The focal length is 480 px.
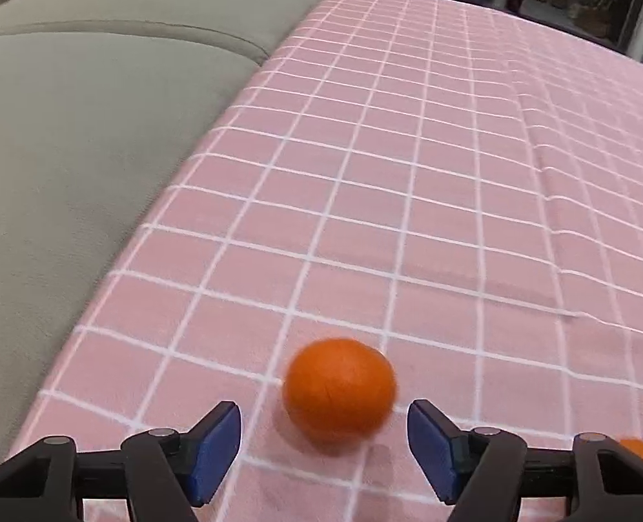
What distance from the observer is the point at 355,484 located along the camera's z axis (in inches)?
6.83

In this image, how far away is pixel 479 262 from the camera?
0.881ft

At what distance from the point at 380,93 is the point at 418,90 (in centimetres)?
4.2

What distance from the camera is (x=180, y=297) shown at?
235 millimetres

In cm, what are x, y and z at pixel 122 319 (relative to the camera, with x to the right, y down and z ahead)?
(-9.8, 2.8, 22.2)

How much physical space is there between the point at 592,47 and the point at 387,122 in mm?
596

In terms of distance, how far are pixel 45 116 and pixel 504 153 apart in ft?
1.277

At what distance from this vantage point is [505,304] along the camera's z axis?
0.247 metres

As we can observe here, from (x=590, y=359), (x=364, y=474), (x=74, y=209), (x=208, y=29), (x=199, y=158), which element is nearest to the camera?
(x=364, y=474)

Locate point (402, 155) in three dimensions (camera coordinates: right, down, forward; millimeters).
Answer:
(59, -77, 343)

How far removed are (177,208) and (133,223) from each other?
41 millimetres

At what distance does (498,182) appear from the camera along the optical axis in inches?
13.03

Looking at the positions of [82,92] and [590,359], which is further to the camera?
[82,92]

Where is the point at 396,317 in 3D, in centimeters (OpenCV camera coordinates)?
(3.7, 2.8, 23.6)

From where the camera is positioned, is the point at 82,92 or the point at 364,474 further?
the point at 82,92

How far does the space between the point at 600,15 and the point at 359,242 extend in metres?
3.362

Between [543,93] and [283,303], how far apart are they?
41.4cm

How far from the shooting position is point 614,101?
0.510 m

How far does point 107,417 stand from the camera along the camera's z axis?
0.184 m

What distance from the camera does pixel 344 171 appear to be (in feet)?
1.055

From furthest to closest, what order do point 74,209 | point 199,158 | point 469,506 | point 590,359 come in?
1. point 199,158
2. point 74,209
3. point 590,359
4. point 469,506

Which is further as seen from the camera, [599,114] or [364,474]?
[599,114]

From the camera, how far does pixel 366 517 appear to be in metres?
0.164
